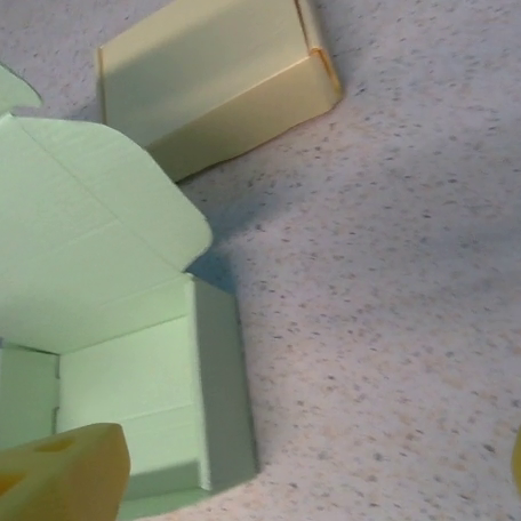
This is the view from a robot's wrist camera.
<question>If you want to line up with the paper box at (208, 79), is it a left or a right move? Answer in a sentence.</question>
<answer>For alignment with the paper box at (208, 79), the direction of travel is left.</answer>
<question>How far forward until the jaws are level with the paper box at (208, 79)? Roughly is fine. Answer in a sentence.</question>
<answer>Moving straight along its axis, the tool tip reaches the level of the paper box at (208, 79) after 8 inches.</answer>
